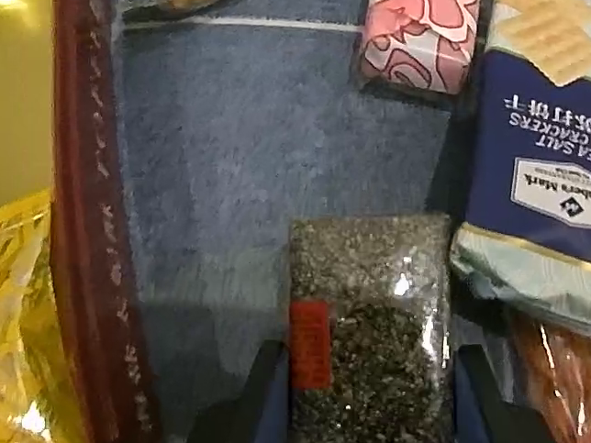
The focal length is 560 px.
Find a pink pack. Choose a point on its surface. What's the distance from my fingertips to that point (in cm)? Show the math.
Where the fingertips would meet: pixel (368, 353), depth ≈ 13.1 cm
Pink pack: pixel (418, 38), depth ≈ 14.9 cm
Forward = object depth - fingertip depth = 14.9 - 13.1 = 1.8 cm
Right of the fingertips ≈ 1.3 cm
Down from the fingertips ≈ -8.1 cm
Distance = sqrt(forward^2 + right^2 + down^2) = sqrt(1.8^2 + 1.3^2 + (-8.1)^2) = 8.4 cm
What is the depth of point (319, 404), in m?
0.111
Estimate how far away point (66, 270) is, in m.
0.093
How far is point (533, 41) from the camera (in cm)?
15.4
